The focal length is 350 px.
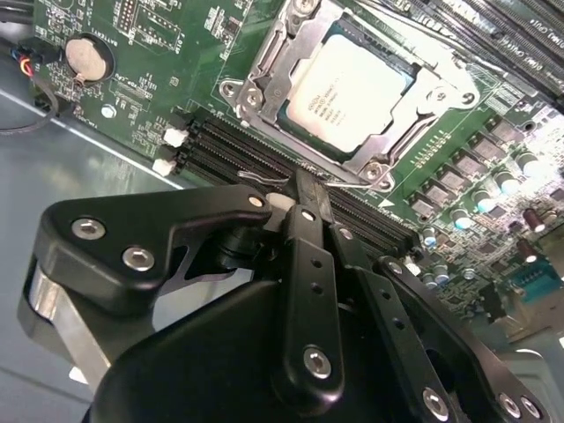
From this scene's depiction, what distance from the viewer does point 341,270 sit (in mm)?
109

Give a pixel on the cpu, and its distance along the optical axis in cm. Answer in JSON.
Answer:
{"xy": [351, 87], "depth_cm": 15.5}

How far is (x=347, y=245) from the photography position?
0.122 metres

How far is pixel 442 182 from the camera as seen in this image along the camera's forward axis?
0.588 ft

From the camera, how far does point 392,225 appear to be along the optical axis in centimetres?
20.4

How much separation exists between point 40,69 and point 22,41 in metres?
0.020

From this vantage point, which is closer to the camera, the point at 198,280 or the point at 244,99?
the point at 198,280

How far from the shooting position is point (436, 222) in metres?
0.200

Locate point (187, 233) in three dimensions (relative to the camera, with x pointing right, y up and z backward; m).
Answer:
(-0.024, -0.007, -0.091)

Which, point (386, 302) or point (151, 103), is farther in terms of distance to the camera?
point (151, 103)

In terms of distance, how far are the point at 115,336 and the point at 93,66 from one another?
152mm

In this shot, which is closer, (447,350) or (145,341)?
(145,341)

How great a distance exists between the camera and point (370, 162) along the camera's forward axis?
17.8 cm

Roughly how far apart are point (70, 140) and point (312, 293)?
0.563 ft

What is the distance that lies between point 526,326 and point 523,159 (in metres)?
0.104

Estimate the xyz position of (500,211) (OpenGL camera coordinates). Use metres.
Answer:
(0.120, -0.002, -0.189)

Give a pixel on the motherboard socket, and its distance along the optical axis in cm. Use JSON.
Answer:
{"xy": [261, 84], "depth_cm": 16.3}

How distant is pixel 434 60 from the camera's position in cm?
14.7

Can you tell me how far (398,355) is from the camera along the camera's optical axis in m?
0.075
